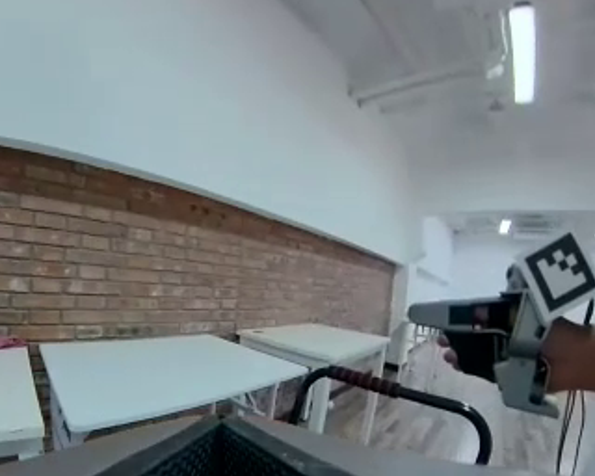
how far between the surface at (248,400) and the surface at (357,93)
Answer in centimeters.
260.9
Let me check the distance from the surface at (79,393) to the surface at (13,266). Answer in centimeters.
55.2
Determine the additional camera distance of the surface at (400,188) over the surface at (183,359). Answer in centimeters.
275.7
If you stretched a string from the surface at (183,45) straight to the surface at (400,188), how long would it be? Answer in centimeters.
304.4
